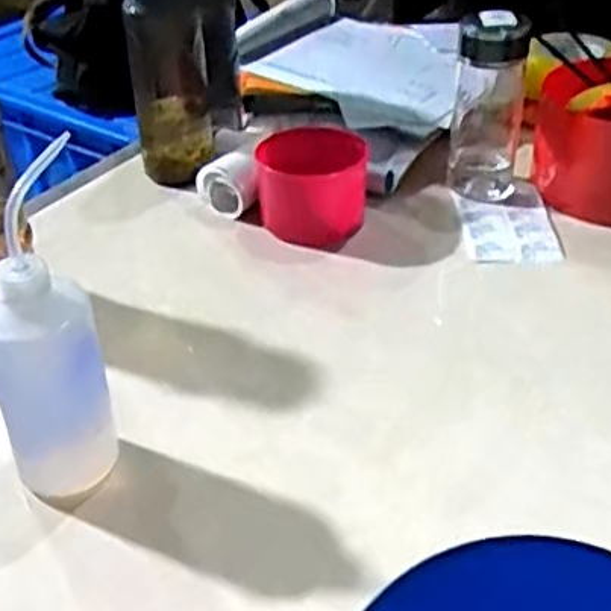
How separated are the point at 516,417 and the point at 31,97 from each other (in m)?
1.05

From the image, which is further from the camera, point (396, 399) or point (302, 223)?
point (302, 223)

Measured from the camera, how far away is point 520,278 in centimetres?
76.5

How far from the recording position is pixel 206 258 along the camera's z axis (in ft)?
2.60

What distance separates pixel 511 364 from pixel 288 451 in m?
0.20

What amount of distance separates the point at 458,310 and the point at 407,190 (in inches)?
7.96

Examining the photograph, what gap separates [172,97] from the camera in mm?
908

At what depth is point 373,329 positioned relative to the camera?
71.8cm

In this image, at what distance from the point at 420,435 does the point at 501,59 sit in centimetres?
38.5

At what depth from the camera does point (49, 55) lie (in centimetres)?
133.9

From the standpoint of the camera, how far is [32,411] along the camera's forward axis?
1.705ft

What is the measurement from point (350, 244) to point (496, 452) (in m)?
0.28

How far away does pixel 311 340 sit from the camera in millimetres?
701

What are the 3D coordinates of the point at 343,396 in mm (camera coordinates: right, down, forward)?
(28, 68, 650)

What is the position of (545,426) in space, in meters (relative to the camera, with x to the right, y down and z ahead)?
(0.170, 0.086, 0.620)

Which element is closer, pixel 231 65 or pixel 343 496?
pixel 343 496

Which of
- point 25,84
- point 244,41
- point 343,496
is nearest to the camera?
point 343,496

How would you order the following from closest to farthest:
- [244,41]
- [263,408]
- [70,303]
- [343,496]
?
1. [70,303]
2. [343,496]
3. [263,408]
4. [244,41]

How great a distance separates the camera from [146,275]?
0.76m

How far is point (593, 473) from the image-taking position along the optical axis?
57.7cm

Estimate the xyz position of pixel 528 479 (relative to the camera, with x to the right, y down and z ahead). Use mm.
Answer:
(145, 114, 567)

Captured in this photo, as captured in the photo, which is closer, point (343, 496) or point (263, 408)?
point (343, 496)

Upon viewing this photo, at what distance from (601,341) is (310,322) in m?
0.23
